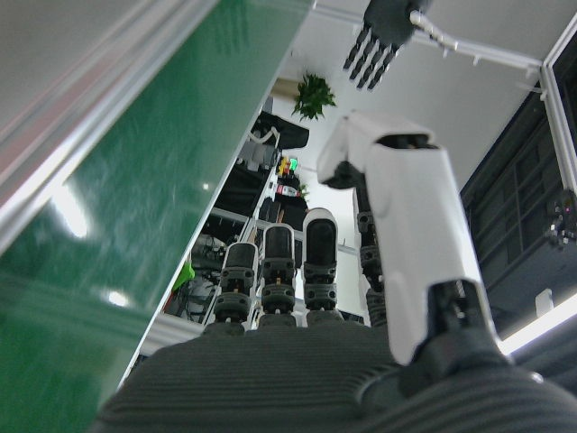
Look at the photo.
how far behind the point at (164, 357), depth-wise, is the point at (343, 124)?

2.6 in

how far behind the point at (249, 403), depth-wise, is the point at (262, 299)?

4.7 in

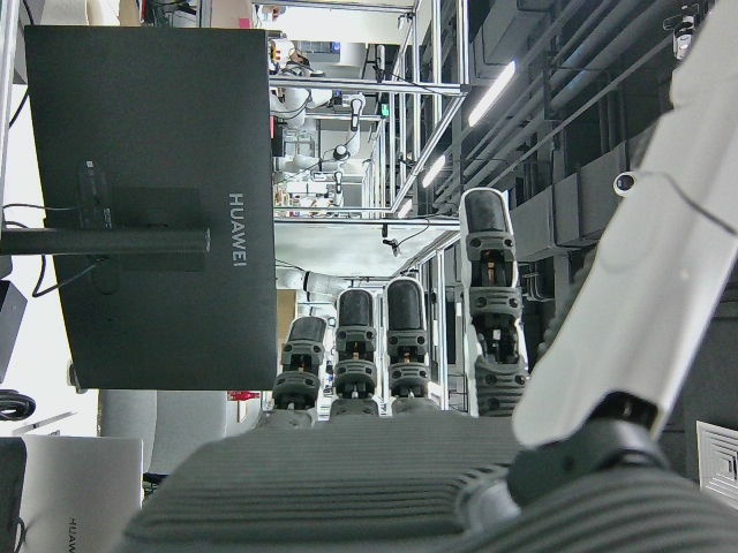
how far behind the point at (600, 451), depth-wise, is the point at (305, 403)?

4.7 in

